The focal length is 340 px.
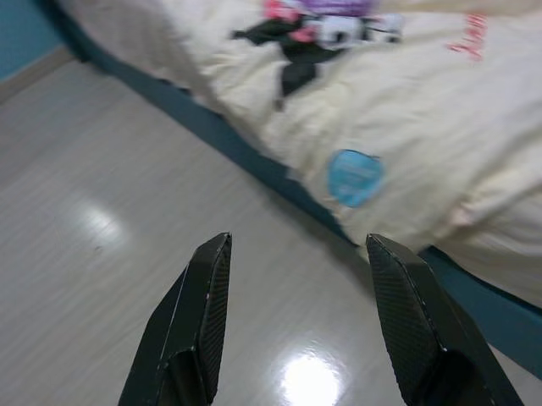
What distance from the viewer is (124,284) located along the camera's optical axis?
84.8 centimetres

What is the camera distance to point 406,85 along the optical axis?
0.455 meters

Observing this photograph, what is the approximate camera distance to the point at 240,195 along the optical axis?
3.058 feet

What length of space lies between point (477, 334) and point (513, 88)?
1.516 ft

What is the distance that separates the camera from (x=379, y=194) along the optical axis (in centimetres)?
45.5

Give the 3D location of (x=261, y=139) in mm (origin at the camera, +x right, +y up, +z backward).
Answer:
(-17, 96, -542)

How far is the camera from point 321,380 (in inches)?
26.35

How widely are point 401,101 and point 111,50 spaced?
3.046 feet

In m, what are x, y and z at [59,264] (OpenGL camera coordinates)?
(-0.554, -0.163, -0.903)

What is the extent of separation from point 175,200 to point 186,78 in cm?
32.5

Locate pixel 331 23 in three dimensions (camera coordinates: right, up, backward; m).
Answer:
(0.088, 0.265, -0.513)

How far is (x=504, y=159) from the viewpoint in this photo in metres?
0.395

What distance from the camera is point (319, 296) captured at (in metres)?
0.762

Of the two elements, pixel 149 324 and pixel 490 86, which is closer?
pixel 149 324

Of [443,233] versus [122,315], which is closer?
[443,233]

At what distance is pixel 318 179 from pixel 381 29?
23.9 cm

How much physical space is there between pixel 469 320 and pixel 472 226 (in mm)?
421

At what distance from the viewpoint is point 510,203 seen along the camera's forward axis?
40.0 centimetres

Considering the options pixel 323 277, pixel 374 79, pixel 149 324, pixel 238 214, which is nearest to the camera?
pixel 149 324

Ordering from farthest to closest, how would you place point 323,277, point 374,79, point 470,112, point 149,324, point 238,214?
point 238,214 > point 323,277 > point 374,79 > point 470,112 > point 149,324

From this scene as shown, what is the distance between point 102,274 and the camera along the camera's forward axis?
870 mm

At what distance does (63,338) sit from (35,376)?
87 millimetres

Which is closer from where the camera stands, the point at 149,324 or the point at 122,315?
the point at 149,324
